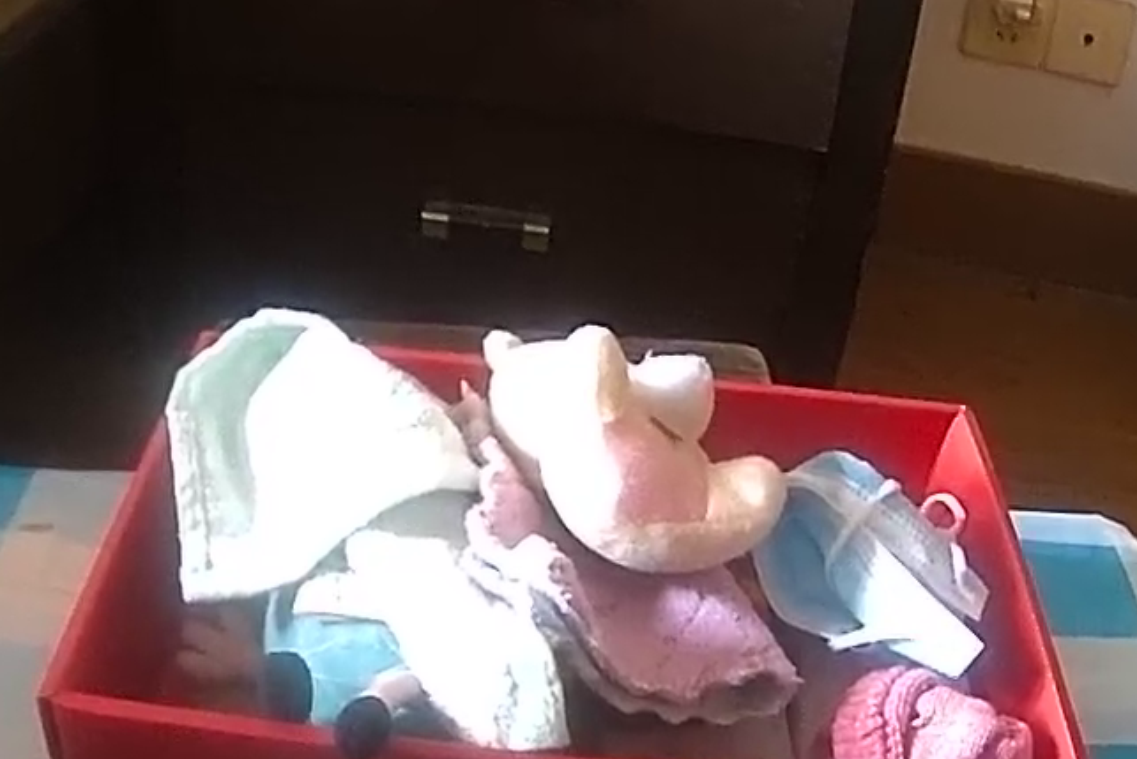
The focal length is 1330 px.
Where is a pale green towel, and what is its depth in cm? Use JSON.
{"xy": [289, 446], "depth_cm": 38.6}
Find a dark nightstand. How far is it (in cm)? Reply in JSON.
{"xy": [518, 13], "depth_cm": 79.9}
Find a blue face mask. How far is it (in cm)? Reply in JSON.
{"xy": [872, 552], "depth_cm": 36.7}
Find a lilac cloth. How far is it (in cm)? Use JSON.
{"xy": [686, 632], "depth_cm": 36.2}
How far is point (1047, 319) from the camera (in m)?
1.169
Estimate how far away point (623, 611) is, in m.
0.370
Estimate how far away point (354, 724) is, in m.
0.308
